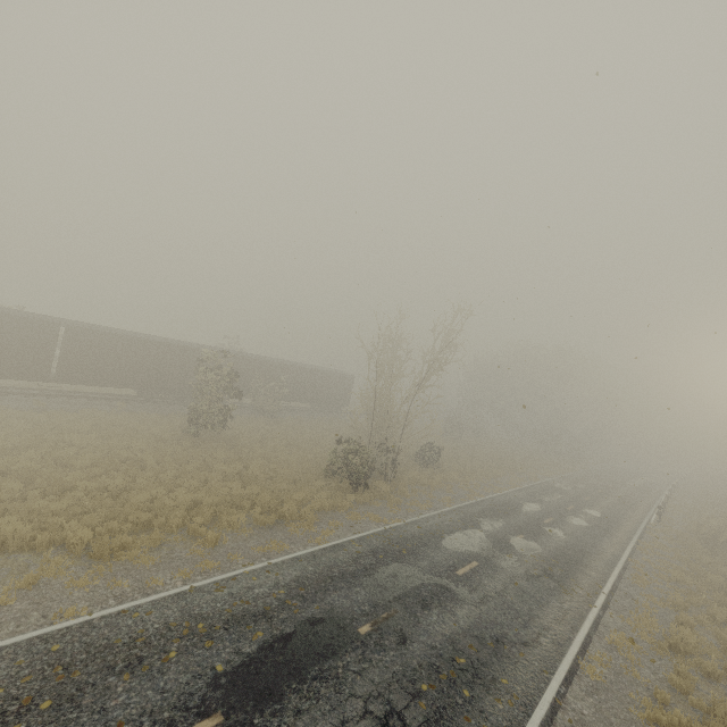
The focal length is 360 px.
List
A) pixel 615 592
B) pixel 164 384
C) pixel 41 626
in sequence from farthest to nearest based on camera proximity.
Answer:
pixel 164 384
pixel 615 592
pixel 41 626

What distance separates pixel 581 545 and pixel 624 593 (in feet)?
11.7

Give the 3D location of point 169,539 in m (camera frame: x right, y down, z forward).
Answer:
(-6.11, 5.54, 11.47)

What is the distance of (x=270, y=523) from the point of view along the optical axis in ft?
45.1

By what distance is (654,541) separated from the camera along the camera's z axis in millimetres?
21938

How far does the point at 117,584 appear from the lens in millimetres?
9031

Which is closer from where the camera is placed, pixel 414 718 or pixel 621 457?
pixel 414 718

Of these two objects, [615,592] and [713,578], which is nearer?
[615,592]

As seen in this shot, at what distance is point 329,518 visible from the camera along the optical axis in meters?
15.5

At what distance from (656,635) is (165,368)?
2980 cm

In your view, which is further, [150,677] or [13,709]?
[150,677]

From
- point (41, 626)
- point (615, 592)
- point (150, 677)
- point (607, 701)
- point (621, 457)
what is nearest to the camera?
point (150, 677)

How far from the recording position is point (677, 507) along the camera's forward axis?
32969 millimetres

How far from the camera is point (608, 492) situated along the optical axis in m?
32.0

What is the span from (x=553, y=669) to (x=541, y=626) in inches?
65.1

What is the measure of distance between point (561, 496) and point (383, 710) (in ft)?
80.7

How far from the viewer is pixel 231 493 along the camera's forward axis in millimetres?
15594

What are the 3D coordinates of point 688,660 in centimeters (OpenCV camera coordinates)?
(968, 884, 1081)

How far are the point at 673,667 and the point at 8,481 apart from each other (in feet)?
71.4
